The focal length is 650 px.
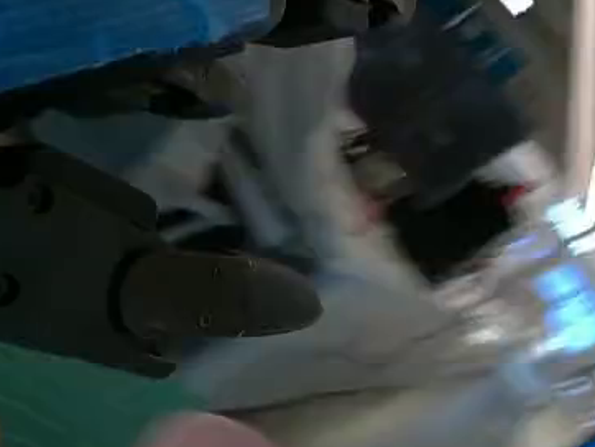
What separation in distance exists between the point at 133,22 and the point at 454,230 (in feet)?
6.527

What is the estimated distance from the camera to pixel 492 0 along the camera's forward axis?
13.985 feet

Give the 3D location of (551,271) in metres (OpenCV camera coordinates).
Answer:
(1.625, 0.310, 4.152)

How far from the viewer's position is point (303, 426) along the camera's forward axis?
236.1 centimetres

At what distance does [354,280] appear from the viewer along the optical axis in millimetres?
1554

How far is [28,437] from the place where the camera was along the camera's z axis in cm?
34.5

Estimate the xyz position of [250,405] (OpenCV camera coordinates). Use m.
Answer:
(-0.152, 0.587, 2.095)

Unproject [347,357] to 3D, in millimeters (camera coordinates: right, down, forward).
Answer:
(168, 450, 2184)

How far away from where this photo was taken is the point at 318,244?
1.338 meters

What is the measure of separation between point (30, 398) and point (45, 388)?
0.016 metres

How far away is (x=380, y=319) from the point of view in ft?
6.599

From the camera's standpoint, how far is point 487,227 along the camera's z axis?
1.962 meters

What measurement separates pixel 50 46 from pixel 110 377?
42.1 cm

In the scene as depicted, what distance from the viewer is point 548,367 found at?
4.020 meters

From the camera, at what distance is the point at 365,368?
250.7cm
